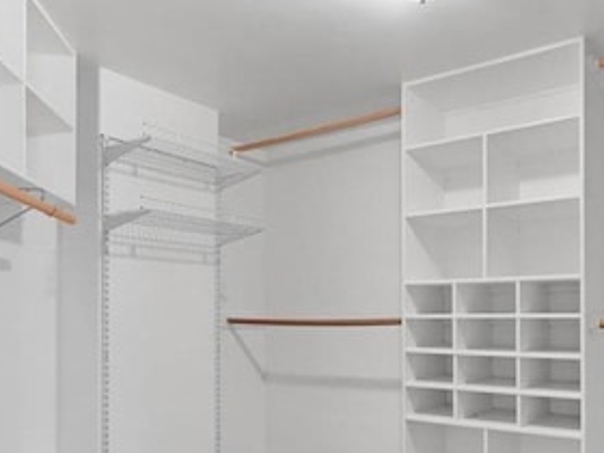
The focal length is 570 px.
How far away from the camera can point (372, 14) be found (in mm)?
2257

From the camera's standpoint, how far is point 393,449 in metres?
2.99

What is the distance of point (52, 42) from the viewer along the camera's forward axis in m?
2.48

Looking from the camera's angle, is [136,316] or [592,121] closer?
[592,121]

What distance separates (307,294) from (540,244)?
1.47 meters

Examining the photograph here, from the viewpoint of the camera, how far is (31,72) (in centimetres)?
247

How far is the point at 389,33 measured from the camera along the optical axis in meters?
2.40

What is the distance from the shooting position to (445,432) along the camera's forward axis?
2.73 metres

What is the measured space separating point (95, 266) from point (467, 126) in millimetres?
1857

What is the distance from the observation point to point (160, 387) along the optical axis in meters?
2.75

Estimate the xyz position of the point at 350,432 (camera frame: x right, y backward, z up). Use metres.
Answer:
(0.29, -3.18, -1.20)

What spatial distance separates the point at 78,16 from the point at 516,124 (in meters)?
1.86

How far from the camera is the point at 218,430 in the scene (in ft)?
10.2

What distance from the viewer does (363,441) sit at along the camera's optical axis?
3113mm

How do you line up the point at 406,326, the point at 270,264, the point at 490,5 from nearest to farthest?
1. the point at 490,5
2. the point at 406,326
3. the point at 270,264

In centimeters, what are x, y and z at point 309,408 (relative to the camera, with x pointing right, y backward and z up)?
(6, -339, -112)

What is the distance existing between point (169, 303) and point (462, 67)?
5.76ft

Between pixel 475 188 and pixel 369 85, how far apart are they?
2.39 feet

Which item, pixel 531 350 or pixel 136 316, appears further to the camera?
pixel 136 316

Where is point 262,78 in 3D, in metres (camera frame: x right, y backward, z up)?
(-0.16, -2.91, 0.67)

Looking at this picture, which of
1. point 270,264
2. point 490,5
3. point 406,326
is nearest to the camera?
point 490,5

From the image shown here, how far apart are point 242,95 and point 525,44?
141 cm
